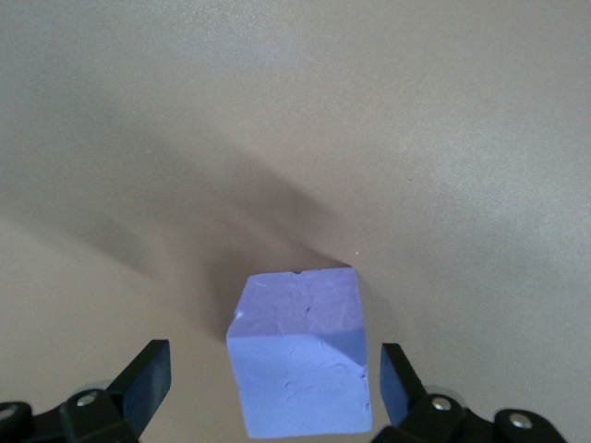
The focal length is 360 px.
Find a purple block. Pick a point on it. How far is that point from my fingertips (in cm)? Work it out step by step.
Where the fingertips would meet: pixel (275, 360), depth ≈ 16.4 cm
Purple block: pixel (296, 332), depth ≈ 15.0 cm
Ahead = object depth - fingertip depth = 15.0 - 16.4 = -1.4 cm
Right of the fingertips ≈ 1.0 cm
Down from the fingertips ≈ -1.7 cm
Total distance = sqrt(ahead^2 + right^2 + down^2) = sqrt((-1.4)^2 + 1.0^2 + (-1.7)^2) = 2.4 cm
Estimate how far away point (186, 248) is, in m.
0.200
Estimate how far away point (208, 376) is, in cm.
23.0
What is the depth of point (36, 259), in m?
0.207
